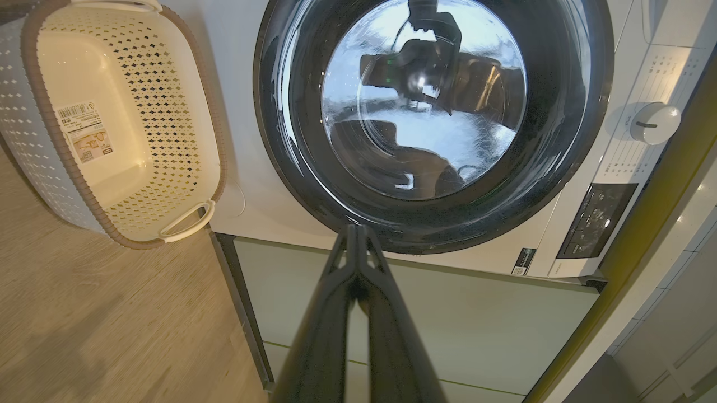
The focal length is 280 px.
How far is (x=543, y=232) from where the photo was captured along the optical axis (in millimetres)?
450

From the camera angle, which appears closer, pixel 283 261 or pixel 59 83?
pixel 59 83

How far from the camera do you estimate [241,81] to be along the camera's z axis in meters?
0.446

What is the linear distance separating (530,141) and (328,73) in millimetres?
314

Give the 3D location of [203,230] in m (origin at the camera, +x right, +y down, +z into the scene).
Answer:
(-0.369, 0.083, 0.650)

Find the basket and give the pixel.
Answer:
[33,73]

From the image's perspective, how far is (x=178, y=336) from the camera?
0.604 m

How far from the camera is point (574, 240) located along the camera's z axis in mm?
448

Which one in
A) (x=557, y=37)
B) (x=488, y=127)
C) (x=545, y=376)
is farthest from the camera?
(x=545, y=376)

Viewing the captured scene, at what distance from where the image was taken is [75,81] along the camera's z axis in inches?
14.12

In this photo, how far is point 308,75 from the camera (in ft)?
1.346

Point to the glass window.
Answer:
(425,101)

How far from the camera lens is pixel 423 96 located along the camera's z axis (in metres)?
0.415

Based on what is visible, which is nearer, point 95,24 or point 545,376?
point 95,24

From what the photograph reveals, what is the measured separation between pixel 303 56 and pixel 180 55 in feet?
0.611

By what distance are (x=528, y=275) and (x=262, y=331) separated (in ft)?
2.402

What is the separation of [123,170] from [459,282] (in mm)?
636

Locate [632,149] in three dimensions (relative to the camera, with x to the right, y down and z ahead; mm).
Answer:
(392, -67, 371)

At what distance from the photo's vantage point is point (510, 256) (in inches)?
19.08
